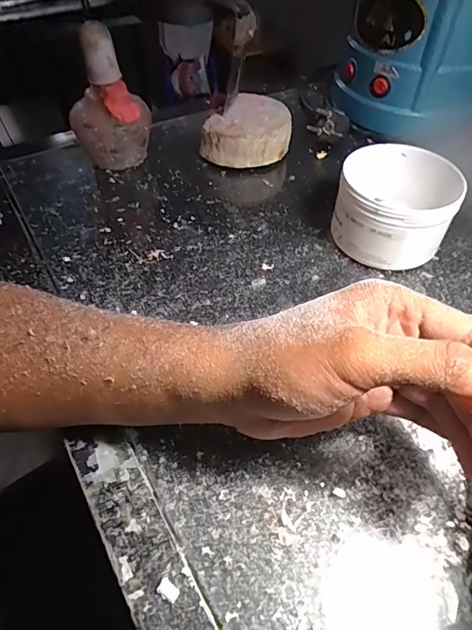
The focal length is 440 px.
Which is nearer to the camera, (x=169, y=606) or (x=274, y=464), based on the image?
(x=169, y=606)

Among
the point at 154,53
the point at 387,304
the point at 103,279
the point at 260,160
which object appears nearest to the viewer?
the point at 387,304

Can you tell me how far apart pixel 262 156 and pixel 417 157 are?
0.480 ft

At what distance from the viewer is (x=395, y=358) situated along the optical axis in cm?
17.4

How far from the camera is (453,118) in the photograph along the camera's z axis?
50.8 centimetres

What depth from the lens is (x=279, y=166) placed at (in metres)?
0.462

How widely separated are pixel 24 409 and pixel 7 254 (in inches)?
7.33

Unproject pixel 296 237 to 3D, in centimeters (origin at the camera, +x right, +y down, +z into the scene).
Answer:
(5.3, -6.8, 38.9)

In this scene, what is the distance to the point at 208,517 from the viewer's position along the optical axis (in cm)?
23.6

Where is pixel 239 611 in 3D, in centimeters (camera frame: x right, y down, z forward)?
(0.2, 13.9, 20.9)

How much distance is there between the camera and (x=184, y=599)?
21.4 cm

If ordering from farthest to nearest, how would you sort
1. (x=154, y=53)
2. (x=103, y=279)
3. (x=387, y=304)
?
(x=154, y=53)
(x=103, y=279)
(x=387, y=304)

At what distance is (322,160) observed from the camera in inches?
18.55

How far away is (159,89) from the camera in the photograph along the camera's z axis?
97.4 cm

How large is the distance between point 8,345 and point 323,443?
184 millimetres

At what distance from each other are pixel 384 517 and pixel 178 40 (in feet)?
2.847

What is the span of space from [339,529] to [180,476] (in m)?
0.090

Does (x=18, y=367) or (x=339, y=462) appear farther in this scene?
(x=339, y=462)

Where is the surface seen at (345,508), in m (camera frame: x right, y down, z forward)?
(0.059, 0.105, 0.241)

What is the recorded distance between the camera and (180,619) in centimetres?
20.8

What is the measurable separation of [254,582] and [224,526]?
30 mm

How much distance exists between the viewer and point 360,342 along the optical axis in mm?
178
